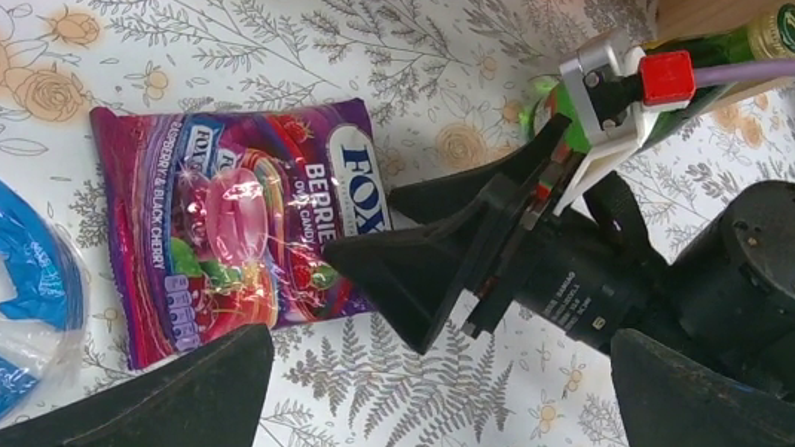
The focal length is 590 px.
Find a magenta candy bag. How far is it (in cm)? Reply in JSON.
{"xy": [226, 202], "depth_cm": 30.3}
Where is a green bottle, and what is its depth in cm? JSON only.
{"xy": [777, 34], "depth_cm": 27.5}
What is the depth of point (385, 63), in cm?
38.4
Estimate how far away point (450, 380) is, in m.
0.39
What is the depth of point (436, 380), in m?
0.39
